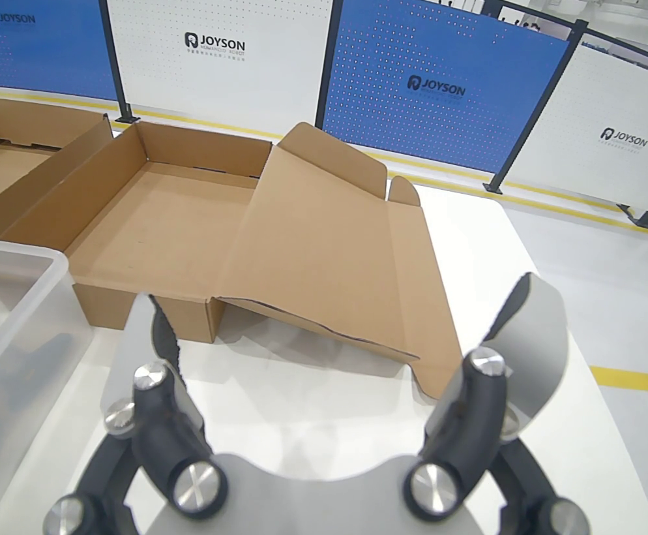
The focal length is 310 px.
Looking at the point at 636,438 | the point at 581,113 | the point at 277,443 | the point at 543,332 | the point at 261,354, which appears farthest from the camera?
the point at 581,113

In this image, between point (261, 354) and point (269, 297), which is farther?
point (261, 354)

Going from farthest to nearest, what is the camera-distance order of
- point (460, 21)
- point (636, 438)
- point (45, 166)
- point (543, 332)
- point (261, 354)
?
point (460, 21)
point (636, 438)
point (45, 166)
point (261, 354)
point (543, 332)

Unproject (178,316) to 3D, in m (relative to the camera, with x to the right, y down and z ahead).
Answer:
(-0.131, 0.044, 0.277)

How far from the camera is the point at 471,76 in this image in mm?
2011

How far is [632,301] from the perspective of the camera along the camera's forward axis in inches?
65.24

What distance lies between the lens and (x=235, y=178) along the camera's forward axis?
0.515 metres

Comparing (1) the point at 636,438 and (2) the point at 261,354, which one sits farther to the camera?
(1) the point at 636,438

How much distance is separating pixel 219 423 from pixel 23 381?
14.3 centimetres

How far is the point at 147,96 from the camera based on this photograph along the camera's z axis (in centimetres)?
227.6

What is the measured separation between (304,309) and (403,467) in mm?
227

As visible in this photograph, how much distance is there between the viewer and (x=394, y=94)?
215.3cm

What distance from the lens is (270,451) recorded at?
0.807ft

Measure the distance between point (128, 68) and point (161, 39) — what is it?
0.345m

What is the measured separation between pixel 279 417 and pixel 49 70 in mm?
3166

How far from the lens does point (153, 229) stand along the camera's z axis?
1.315 feet

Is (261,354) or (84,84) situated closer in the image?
(261,354)

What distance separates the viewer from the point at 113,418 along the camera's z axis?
0.245 ft

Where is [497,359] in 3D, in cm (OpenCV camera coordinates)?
(4.4, 2.4, 7.8)

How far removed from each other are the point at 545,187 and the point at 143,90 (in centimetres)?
315.0

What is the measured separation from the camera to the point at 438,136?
231.0 centimetres

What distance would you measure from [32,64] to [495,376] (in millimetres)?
3368

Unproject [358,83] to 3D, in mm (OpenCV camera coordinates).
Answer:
(234, -1243, 2122)
